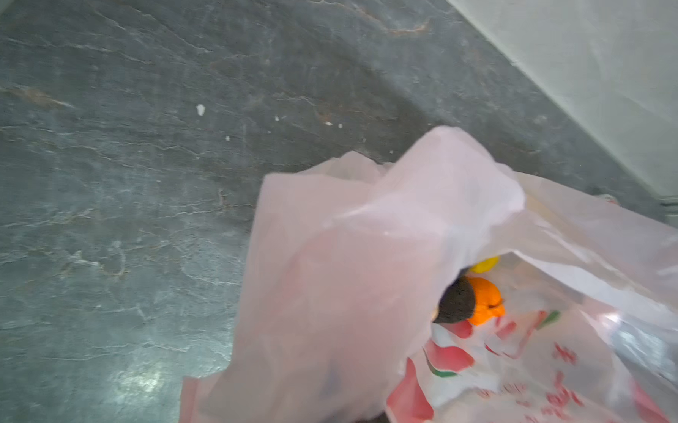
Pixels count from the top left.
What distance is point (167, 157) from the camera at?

Around 231 mm.

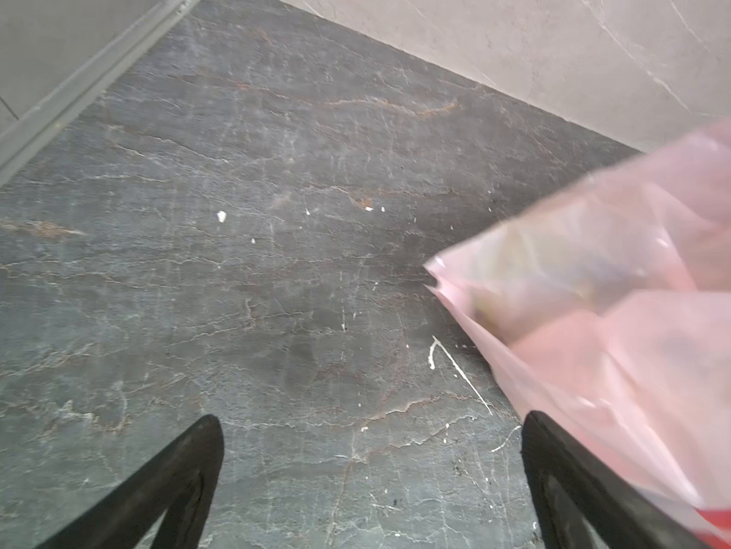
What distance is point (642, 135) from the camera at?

Around 463 mm.

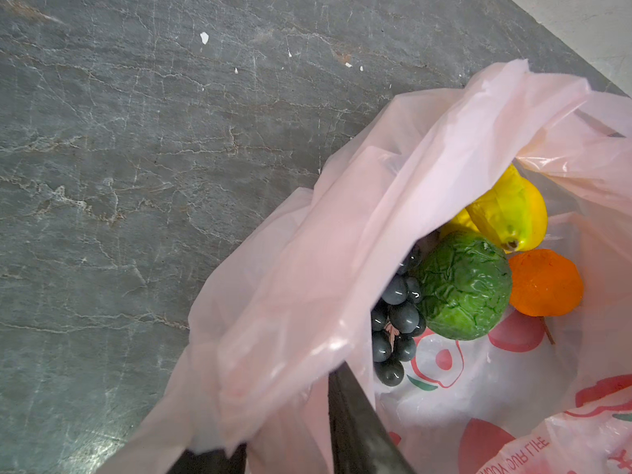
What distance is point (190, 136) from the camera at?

Around 184 mm.

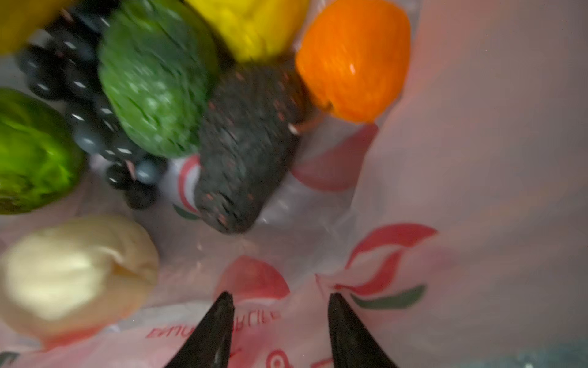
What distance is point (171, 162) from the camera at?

Around 148 mm.

